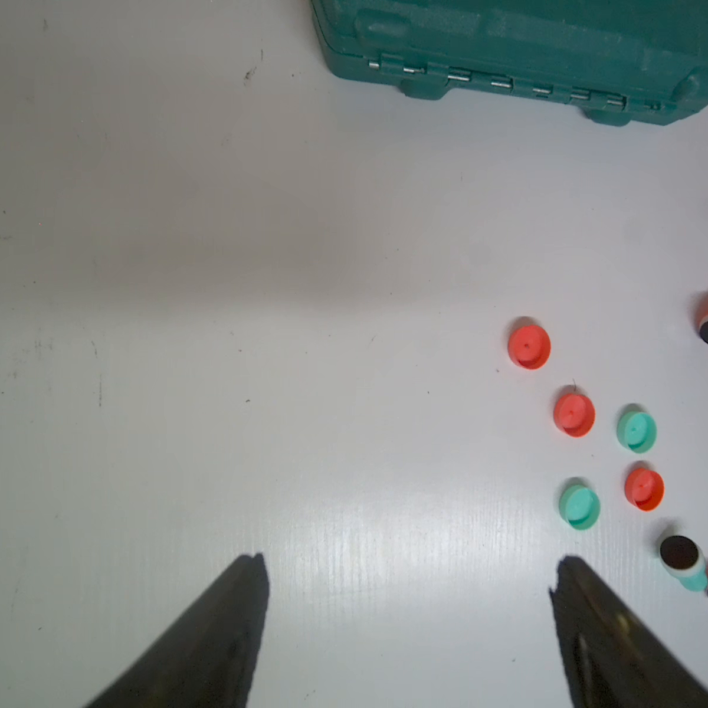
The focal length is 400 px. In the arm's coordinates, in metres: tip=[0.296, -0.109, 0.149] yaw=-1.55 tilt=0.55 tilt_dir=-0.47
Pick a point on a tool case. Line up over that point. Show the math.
Tool case: at (531, 55)
Going straight down, the gripper lands at: (345, 448)
Gap right in the image ≈ 0.088 m
Gap up in the image ≈ 0.194 m
Image right, in the arm's axes = (cos(yaw), sin(yaw)) = (cos(-1.55), sin(-1.55)) = (0.021, -1.000)
Image up, in the arm's axes = (-sin(yaw), cos(yaw)) = (1.000, 0.021)
Move = gap right * image right + gap up * image up = 0.088 * (0.021, -1.000) + 0.194 * (1.000, 0.021) = (0.196, -0.084) m
Target = tip + move = (0.296, -0.109) + (0.196, -0.084) = (0.492, -0.193) m
Length of the move = sqrt(0.196^2 + (-0.084)^2) = 0.213 m
Lined up before the move (within 0.02 m)? 0.213 >= 0.02, so no
